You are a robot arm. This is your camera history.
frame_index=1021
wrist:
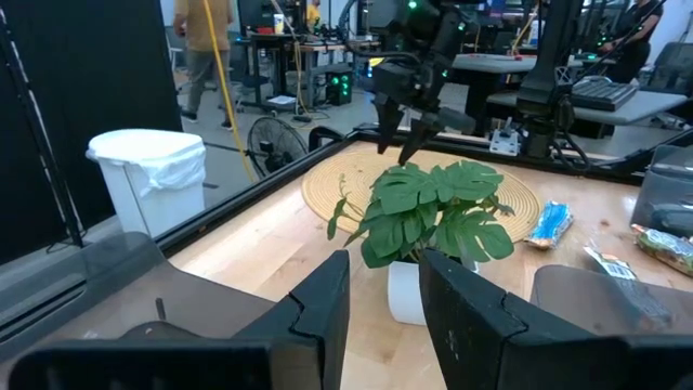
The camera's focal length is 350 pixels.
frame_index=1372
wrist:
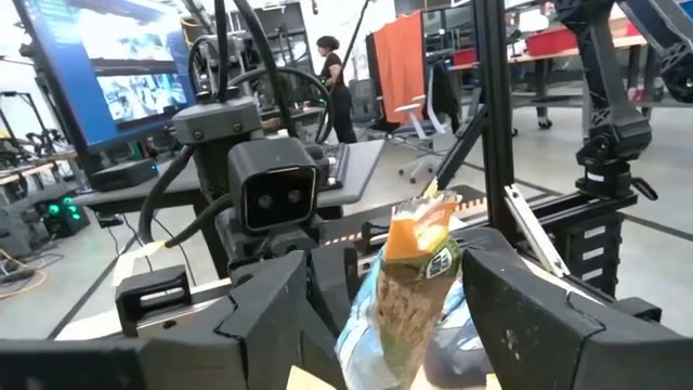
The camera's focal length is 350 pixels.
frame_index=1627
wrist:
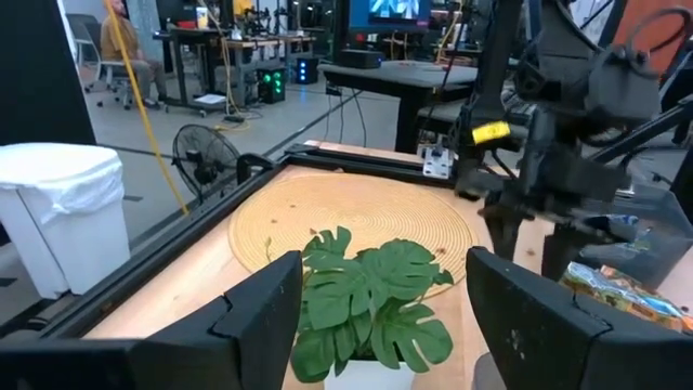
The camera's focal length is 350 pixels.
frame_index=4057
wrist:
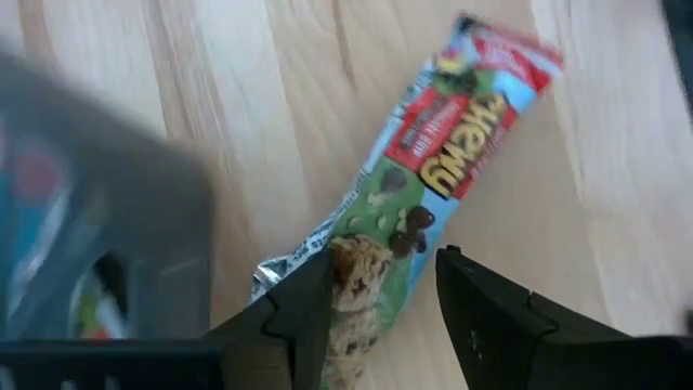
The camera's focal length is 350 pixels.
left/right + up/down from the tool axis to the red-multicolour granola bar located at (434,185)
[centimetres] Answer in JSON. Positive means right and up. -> {"right_cm": 2, "up_cm": 2}
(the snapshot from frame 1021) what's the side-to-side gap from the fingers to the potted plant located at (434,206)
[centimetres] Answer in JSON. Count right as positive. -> {"right_cm": 5}
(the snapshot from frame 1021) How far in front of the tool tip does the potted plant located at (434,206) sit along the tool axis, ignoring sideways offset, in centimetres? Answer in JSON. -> {"answer_cm": 12}
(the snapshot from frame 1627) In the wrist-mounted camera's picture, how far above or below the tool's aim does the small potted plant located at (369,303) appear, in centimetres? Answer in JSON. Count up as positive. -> {"up_cm": -8}
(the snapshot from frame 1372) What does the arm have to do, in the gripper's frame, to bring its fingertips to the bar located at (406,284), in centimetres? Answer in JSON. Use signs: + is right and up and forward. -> {"right_cm": 1, "up_cm": 0, "forward_cm": -1}
